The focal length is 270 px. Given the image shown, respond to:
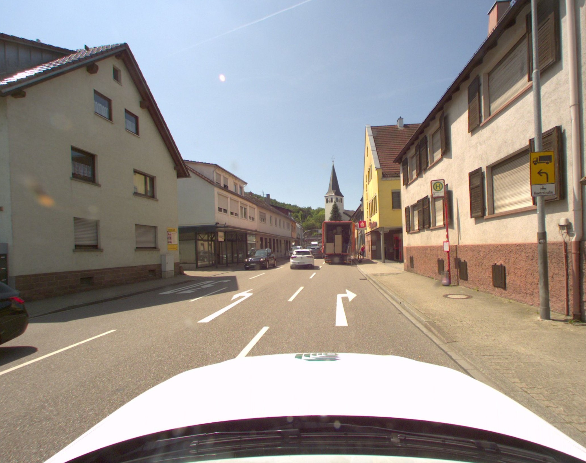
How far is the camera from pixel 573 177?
15.0ft

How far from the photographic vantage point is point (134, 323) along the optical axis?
6327 millimetres

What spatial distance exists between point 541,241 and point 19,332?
32.0 ft

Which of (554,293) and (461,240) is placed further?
(461,240)

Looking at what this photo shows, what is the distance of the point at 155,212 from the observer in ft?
54.9

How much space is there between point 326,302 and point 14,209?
10.9m

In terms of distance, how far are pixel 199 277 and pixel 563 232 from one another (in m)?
16.9

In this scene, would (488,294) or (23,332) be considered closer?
(23,332)

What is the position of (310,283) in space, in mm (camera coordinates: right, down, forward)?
(781, 2262, 11793)

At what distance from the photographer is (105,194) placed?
13.6 m

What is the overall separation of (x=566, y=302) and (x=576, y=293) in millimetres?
335

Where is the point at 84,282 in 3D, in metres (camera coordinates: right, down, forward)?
(-8.93, 2.22, 12.43)

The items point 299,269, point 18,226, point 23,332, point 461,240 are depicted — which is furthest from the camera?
point 299,269

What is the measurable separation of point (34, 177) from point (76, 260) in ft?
11.0

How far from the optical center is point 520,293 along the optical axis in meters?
5.96

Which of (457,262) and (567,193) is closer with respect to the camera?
(567,193)

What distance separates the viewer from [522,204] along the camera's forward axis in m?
6.17

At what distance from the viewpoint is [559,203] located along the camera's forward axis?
4947 mm

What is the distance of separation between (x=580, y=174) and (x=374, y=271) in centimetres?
1286

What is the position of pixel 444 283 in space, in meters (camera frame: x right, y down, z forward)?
(5.29, 1.80, 9.06)

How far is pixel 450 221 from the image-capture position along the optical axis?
9.60m

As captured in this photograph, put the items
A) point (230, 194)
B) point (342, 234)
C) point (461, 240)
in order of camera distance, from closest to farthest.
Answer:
1. point (461, 240)
2. point (230, 194)
3. point (342, 234)

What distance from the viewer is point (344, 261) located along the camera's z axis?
80.6 ft
